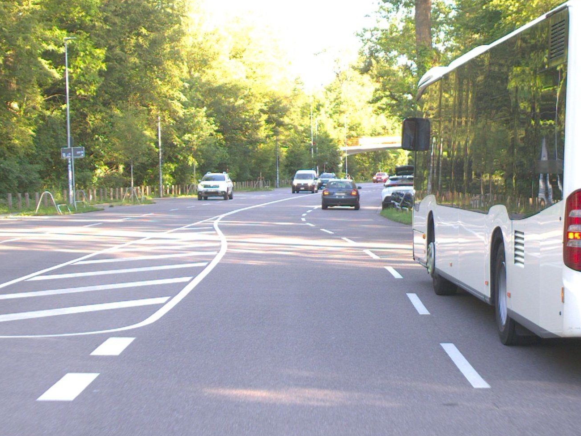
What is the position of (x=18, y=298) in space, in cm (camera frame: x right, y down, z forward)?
(-357, 105, 2015)

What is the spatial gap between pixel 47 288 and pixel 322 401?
37.4 feet

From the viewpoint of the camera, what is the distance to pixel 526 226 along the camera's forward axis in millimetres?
13172

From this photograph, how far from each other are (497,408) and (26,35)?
71117 millimetres

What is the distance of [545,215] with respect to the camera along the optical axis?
40.4 feet

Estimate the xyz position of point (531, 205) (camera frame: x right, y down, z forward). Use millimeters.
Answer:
(2085, -109, 13257)

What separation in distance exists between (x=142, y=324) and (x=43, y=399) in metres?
5.69

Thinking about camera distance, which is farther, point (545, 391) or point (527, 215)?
point (527, 215)

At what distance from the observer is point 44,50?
78792mm

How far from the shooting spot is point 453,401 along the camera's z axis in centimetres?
1108

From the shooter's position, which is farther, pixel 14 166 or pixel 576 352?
pixel 14 166

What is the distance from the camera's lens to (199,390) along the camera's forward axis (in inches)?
456

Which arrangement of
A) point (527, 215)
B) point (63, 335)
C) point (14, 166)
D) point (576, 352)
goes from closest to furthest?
point (576, 352) → point (527, 215) → point (63, 335) → point (14, 166)

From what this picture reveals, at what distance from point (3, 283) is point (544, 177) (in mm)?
12423

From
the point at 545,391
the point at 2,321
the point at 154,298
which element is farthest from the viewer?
the point at 154,298

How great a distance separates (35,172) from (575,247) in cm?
7013

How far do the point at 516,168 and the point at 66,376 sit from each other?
4.50 meters

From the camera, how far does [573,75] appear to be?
11181 mm

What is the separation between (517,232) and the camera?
1388 centimetres

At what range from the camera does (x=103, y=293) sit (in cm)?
2109

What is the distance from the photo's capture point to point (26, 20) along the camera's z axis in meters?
78.4

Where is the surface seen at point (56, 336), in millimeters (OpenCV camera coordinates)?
(-2344, 1180, 15395)
